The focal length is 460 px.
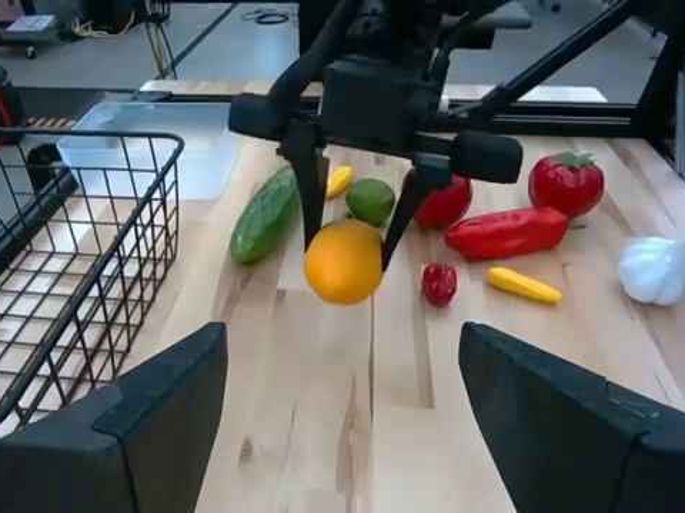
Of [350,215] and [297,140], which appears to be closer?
[297,140]

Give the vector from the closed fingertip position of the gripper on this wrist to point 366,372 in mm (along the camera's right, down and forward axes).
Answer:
(16, 69, 246)

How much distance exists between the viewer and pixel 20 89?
297.0 centimetres

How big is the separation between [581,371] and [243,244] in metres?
0.372

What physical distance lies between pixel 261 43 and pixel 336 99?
3.827 m

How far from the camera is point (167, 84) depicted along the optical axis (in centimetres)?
78.7

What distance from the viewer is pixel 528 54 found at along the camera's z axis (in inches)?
132.47

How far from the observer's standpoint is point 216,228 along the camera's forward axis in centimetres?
48.6

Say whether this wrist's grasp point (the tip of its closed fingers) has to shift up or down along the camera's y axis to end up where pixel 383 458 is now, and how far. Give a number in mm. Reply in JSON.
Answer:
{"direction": "down", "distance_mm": 113}

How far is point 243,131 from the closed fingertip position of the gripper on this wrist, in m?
0.224

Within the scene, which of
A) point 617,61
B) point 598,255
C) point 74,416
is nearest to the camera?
point 74,416

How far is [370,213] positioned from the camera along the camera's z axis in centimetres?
48.0

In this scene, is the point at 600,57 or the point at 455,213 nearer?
the point at 455,213

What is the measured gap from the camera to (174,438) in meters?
0.073

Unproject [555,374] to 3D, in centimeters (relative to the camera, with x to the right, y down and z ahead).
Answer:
(3.6, 2.0, 8.0)

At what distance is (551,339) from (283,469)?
0.777 feet

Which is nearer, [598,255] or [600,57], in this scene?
[598,255]

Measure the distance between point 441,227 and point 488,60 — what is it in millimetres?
3181

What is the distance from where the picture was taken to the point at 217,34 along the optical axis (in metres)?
3.846

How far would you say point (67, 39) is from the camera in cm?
378.8

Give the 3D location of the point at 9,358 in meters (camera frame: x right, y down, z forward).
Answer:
(-0.269, 0.082, 0.347)

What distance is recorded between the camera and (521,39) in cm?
362.7

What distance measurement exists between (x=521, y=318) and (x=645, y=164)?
34.8 cm

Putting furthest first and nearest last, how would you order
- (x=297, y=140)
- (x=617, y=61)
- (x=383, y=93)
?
(x=617, y=61), (x=297, y=140), (x=383, y=93)

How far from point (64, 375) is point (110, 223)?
163 millimetres

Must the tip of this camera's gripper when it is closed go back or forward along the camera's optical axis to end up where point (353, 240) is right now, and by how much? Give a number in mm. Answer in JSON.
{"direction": "forward", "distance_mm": 199}

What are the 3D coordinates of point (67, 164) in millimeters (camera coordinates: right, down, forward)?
(-311, -104, 496)
